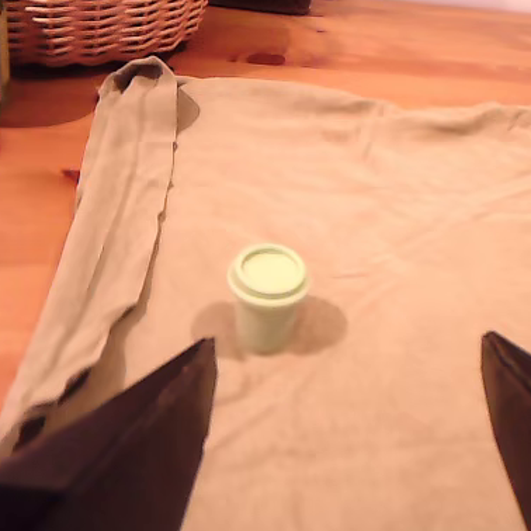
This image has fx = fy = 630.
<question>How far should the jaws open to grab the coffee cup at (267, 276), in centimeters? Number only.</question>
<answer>2.7</answer>
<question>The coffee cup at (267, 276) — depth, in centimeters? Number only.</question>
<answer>27.2</answer>
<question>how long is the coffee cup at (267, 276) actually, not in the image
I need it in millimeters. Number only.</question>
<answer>49</answer>
